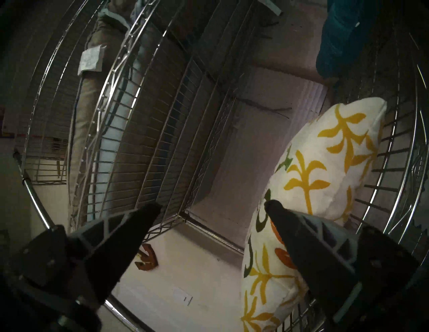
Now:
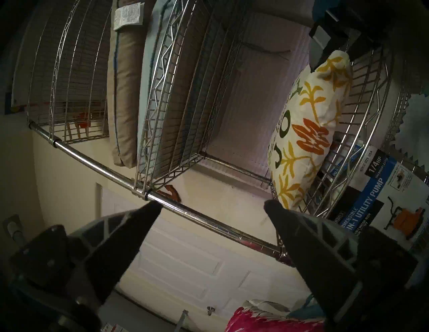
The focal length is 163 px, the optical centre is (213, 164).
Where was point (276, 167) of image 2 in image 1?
[244, 275]
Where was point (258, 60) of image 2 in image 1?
[256, 117]
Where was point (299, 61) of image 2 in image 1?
[301, 119]
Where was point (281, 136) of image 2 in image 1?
[257, 230]
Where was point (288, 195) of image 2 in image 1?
[253, 326]
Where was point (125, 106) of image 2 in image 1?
[78, 159]
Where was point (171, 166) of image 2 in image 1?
hidden
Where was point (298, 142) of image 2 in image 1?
[276, 250]
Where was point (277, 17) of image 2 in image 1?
[279, 72]
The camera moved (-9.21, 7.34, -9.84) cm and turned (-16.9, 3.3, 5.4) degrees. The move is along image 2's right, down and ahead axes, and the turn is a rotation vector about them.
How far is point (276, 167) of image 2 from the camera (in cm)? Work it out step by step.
Same point in image 1: (244, 275)
Lens distortion: too large to triangulate
Estimated depth ≈ 33.9 cm
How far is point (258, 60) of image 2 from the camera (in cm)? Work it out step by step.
Same point in image 1: (256, 117)
Lens distortion: too large to triangulate
Estimated depth ≈ 73.2 cm
